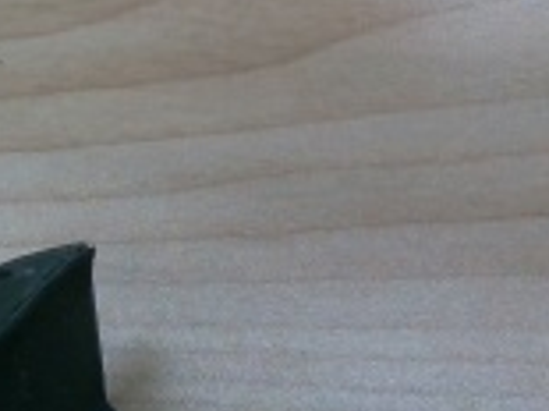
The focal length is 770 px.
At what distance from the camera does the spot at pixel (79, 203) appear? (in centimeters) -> The depth is 12.0 cm.
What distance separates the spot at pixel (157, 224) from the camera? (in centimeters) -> The depth is 11.7 cm.
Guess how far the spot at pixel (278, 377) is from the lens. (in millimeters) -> It's about 103 mm away.
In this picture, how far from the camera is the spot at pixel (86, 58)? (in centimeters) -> Close to 13.4 cm.
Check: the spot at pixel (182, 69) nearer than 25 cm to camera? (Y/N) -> Y
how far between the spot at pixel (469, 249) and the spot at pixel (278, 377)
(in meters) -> Straight line: 0.033 m.
